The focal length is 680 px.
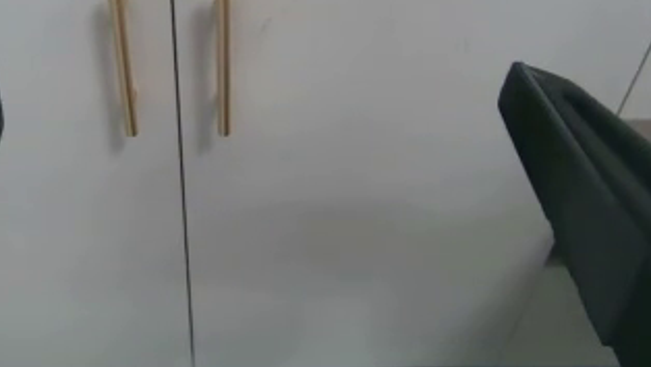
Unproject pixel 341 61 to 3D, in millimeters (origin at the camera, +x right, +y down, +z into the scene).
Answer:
(11, -103, 572)

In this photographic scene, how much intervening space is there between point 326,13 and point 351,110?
0.11 metres

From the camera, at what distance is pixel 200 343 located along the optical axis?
0.88 m

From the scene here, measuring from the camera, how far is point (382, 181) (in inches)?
27.28

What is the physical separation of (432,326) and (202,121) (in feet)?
1.49

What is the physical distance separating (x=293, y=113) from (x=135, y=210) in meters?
0.20

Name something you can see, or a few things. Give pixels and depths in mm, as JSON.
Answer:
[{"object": "cabinet doors", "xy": [164, 113], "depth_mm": 583}]

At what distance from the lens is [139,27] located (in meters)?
0.51

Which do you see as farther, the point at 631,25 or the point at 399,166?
the point at 399,166

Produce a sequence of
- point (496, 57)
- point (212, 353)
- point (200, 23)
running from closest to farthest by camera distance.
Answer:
point (200, 23) < point (496, 57) < point (212, 353)

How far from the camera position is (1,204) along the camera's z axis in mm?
633

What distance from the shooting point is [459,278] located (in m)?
0.83

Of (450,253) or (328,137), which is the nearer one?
(328,137)

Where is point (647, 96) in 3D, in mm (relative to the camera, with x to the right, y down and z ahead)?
(286, -81, 661)

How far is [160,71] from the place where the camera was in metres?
0.55

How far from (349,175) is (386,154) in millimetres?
42

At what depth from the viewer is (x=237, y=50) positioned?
546 millimetres

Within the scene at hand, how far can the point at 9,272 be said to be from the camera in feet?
2.35
